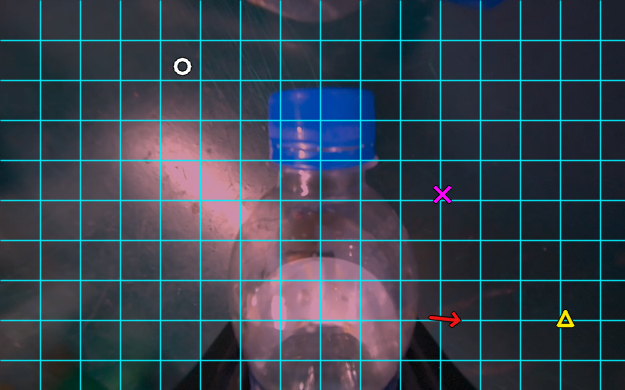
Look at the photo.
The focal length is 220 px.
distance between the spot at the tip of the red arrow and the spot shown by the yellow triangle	0.052m.
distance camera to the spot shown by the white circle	0.089m.
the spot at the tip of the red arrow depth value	0.116m.
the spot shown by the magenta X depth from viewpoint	0.097m.
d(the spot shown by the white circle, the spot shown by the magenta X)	0.121m.
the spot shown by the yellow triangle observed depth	0.112m.
